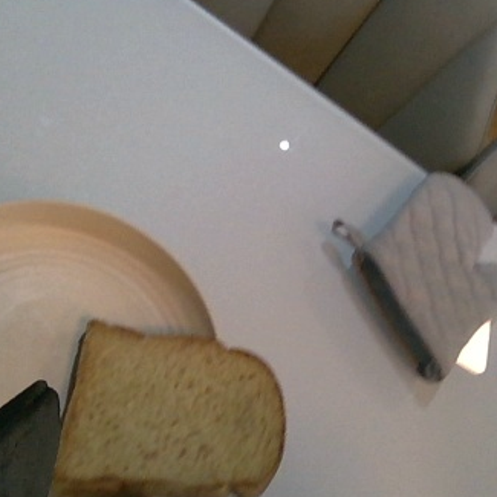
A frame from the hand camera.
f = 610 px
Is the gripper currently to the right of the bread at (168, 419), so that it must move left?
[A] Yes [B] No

A

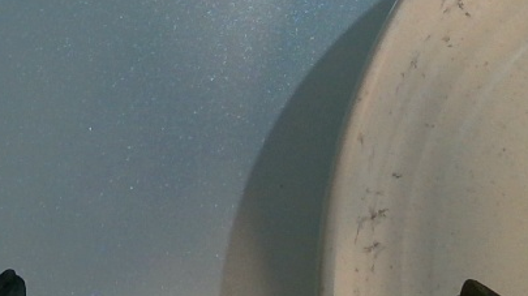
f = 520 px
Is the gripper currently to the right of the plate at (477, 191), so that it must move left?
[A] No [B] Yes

A

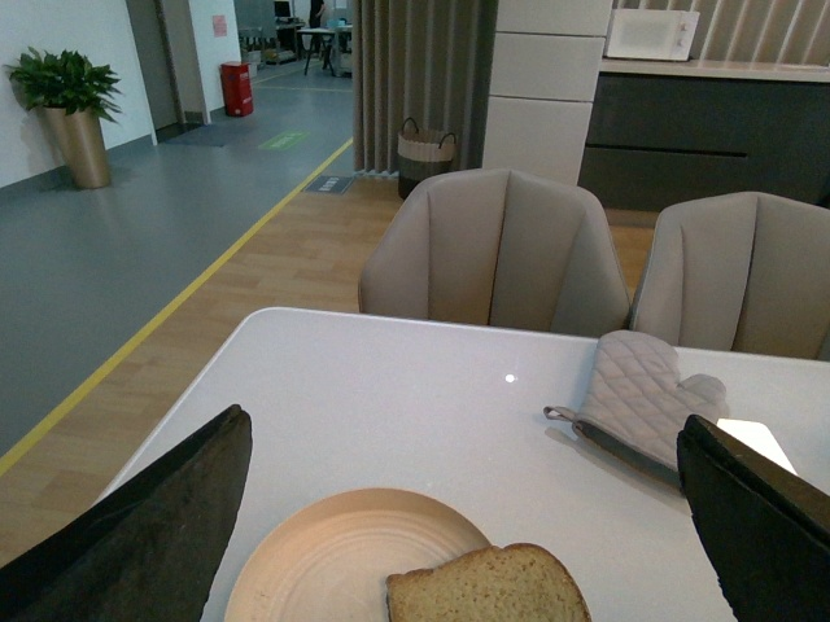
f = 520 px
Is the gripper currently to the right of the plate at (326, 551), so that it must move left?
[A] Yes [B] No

A

